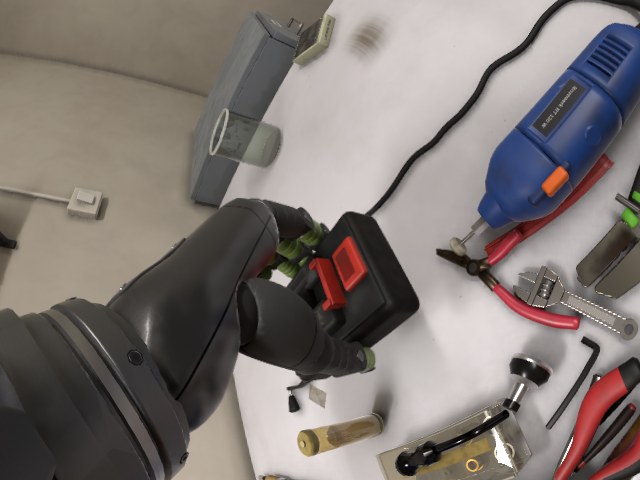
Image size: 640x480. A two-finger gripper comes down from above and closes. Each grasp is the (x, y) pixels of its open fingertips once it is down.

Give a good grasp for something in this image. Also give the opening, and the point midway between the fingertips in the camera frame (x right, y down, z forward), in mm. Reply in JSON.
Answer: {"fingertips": [[327, 412], [341, 460]], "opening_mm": 45, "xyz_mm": [12, 163, 219]}

